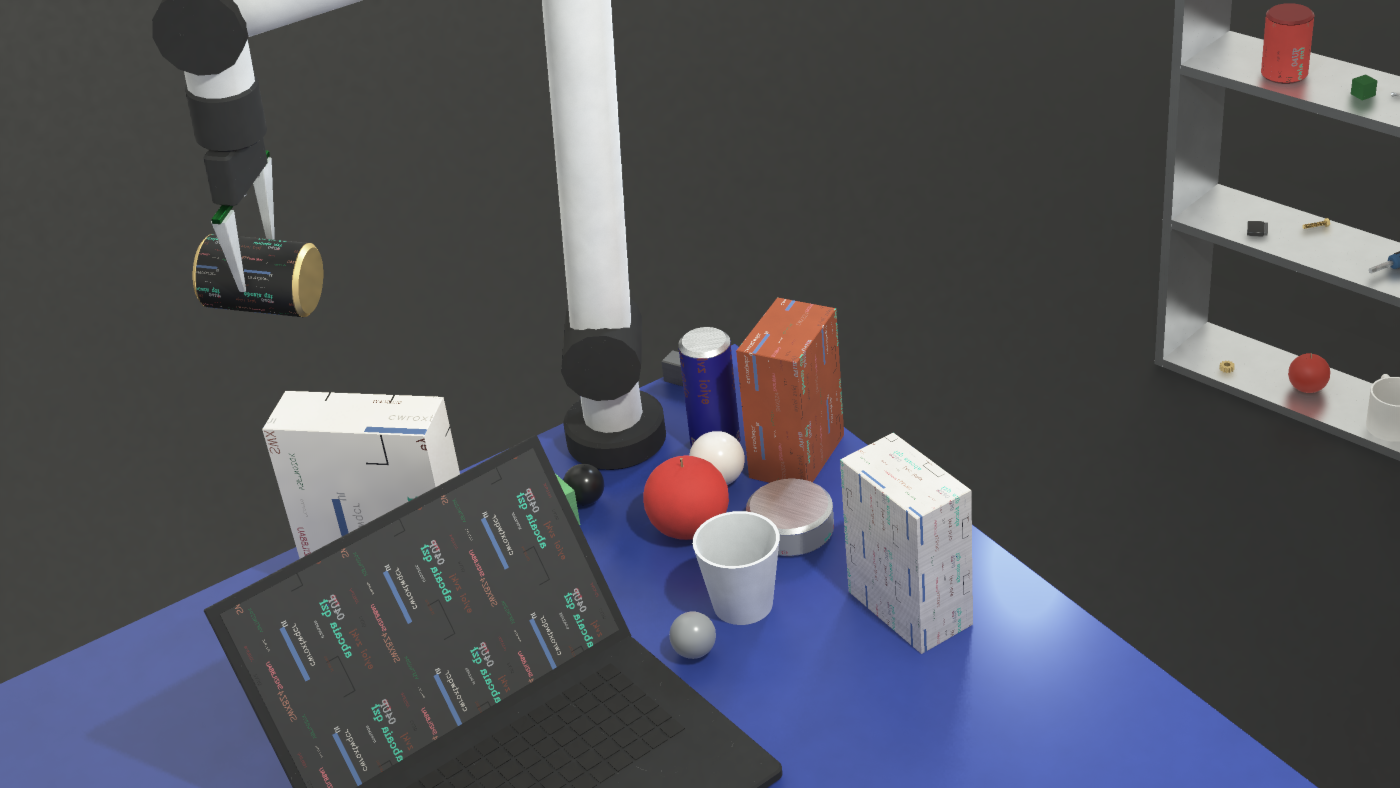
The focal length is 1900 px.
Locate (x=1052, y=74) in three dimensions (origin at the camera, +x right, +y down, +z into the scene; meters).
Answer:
(0.833, -0.755, 4.489)

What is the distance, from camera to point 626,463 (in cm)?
197.5

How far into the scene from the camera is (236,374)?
3.791 metres

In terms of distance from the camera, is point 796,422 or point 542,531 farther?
point 796,422

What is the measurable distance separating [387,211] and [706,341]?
2.473 m

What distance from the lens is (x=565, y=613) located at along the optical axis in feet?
5.683

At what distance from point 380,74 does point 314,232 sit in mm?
765

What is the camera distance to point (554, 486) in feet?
5.704

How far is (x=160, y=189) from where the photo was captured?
444.7 cm

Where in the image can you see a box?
(791, 391)

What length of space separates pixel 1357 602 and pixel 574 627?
169.3 centimetres

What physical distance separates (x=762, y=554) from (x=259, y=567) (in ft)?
1.694

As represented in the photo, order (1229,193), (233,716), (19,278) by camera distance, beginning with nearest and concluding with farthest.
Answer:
(233,716) → (1229,193) → (19,278)

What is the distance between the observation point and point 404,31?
5028mm

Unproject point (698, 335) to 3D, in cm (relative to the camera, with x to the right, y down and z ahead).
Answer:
(-0.2, -5.9, 193.0)

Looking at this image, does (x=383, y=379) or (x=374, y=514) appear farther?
(x=383, y=379)

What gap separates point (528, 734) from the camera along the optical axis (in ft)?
5.477

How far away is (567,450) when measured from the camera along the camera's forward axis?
201.7 centimetres
